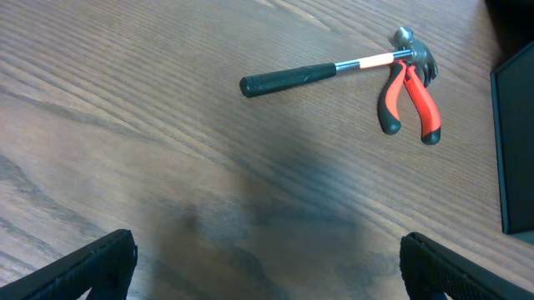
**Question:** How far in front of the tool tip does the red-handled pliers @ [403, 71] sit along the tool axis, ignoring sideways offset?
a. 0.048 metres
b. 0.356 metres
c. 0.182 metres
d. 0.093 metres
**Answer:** c.

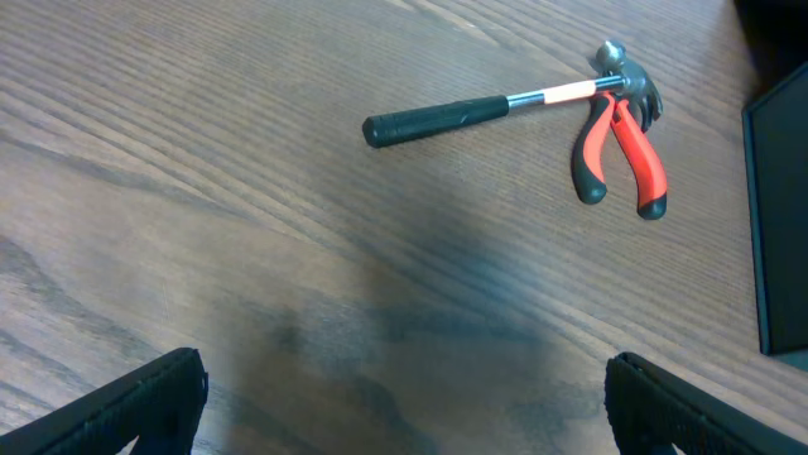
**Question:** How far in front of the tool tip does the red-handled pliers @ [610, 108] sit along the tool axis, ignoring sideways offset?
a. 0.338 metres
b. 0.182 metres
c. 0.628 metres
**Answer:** b.

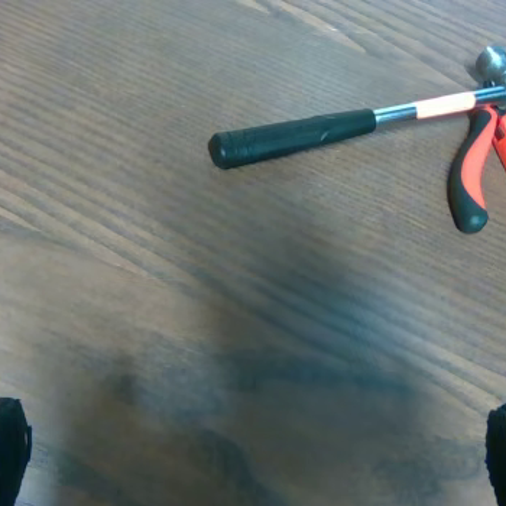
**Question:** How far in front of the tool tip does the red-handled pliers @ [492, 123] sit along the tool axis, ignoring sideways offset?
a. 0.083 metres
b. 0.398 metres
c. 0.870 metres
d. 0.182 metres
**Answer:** d.

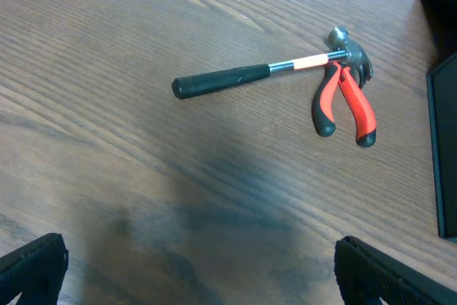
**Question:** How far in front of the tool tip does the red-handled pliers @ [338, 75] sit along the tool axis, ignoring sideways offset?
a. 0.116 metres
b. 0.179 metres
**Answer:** b.

